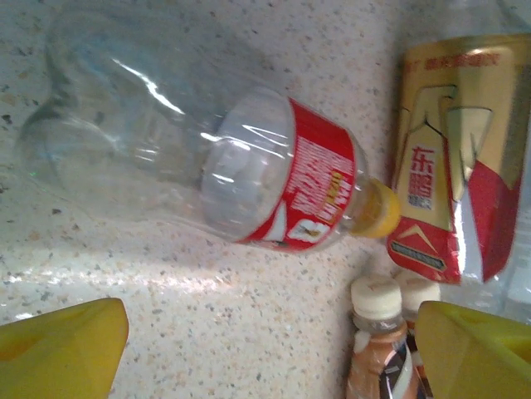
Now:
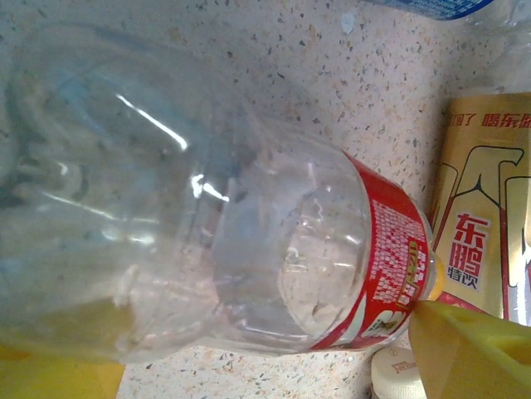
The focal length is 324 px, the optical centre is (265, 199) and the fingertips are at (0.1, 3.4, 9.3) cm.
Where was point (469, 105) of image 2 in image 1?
[415, 54]
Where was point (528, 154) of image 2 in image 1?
[460, 88]
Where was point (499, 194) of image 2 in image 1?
[441, 126]
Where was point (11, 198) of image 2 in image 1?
[51, 112]
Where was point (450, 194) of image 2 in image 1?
[405, 132]
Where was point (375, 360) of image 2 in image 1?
[354, 285]
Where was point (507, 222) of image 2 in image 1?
[448, 148]
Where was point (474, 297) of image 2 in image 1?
[428, 216]
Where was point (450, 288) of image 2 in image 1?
[409, 213]
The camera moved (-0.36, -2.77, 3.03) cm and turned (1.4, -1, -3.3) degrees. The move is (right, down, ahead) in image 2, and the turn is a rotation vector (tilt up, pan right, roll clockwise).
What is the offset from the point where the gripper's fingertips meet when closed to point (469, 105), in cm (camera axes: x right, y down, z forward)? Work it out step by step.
Same point in image 1: (415, 54)
Lens distortion: small
With the camera's turn undone = (415, 54) rotated by (-1.4, 1, 3.3) degrees = (428, 71)
Shift in x = 428 − 469 = -41 px
Pixels from centre = 428 − 265 = 163 px
Depth = (focal length × move right − pixels from centre × move ahead) ÷ shift = (324 × (-0.36) − 163 × 3.03) ÷ (-41) = (-116.64 − 493.89) ÷ (-41) = -610.53 ÷ (-41) = 14.9 cm
Right of the camera = (x − centre x) × depth ÷ focal length = (469 − 265) × 14.9 ÷ 324 = 9.4 cm
Down from the camera = (y − centre y) × depth ÷ focal length = (105 − 199) × 14.9 ÷ 324 = -4.3 cm
From the fingertips = (right, down, depth) − fingertips = (9.4, -4.3, 14.9) − (0.1, 3.4, 9.3) = (9.3, -7.7, 5.6) cm
Between the fingers? no
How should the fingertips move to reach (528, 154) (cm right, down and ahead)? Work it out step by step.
Same point in image 1: (460, 88)
Lens distortion: small
With the camera's turn undone = (460, 88) rotated by (-1.4, 1, 3.3) degrees = (472, 107)
Shift in x = 472 − 528 = -56 px
Pixels from centre = 472 − 265 = 207 px
Depth = (focal length × move right − pixels from centre × move ahead) ÷ shift = (324 × (-0.36) − 207 × 3.03) ÷ (-56) = (-116.64 − 627.21) ÷ (-56) = -743.85 ÷ (-56) = 13.3 cm
Right of the camera = (x − centre x) × depth ÷ focal length = (528 − 265) × 13.3 ÷ 324 = 10.8 cm
Down from the camera = (y − centre y) × depth ÷ focal length = (154 − 199) × 13.3 ÷ 324 = -1.8 cm
From the fingertips = (right, down, depth) − fingertips = (10.8, -1.8, 13.3) − (0.1, 3.4, 9.3) = (10.7, -5.2, 4.0) cm
Between the fingers? no
